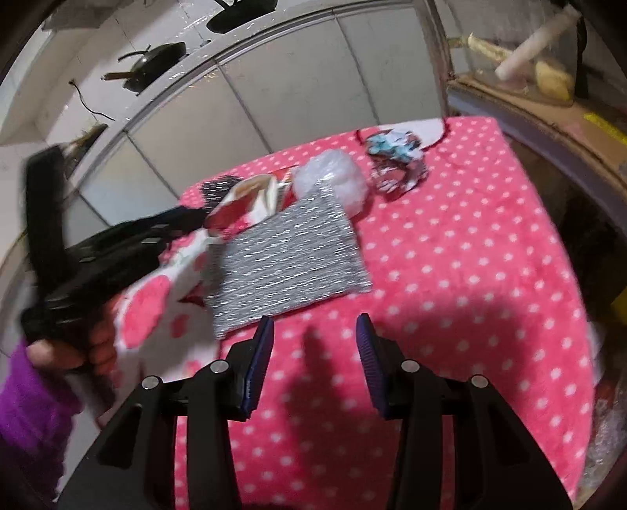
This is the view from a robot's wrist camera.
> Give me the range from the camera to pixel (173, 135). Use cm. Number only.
63.2
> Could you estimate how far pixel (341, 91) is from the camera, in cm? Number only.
65.5
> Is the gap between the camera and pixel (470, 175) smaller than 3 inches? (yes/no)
no
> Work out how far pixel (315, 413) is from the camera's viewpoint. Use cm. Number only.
12.0
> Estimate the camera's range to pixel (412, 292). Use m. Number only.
0.145
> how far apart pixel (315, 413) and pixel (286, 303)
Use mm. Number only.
75
